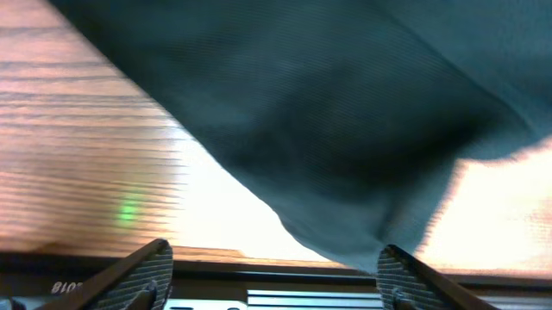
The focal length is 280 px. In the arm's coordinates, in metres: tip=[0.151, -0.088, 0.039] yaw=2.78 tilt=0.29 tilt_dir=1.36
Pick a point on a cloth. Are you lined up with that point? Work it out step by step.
Cloth: pixel (336, 95)
Spot straight below the gripper: (271, 172)
Error right in the picture ≈ 0.026 m
Error up in the picture ≈ 0.032 m
Picture right, in the arm's axes = (cos(yaw), sin(yaw)) = (cos(2.78), sin(2.78)) = (-0.935, 0.354)
Picture up, in the arm's axes = (-sin(yaw), cos(yaw)) = (-0.354, -0.935)
Move = error right × picture right + error up × picture up = 0.026 × (-0.935, 0.354) + 0.032 × (-0.354, -0.935) = (-0.036, -0.021) m
Target = tip + move = (0.151, -0.088) + (-0.036, -0.021) = (0.115, -0.109) m
Length of the move = √((-0.036)² + (-0.021)²) = 0.042 m
Lined up (within 0.02 m)? 0.042 ≥ 0.02, so no
